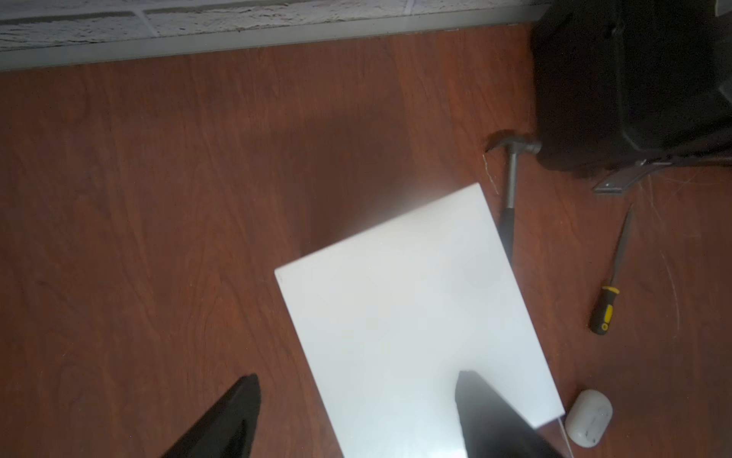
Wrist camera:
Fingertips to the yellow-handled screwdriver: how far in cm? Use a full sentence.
The Euclidean distance from the gripper fingertips to the yellow-handled screwdriver is 40.2 cm.

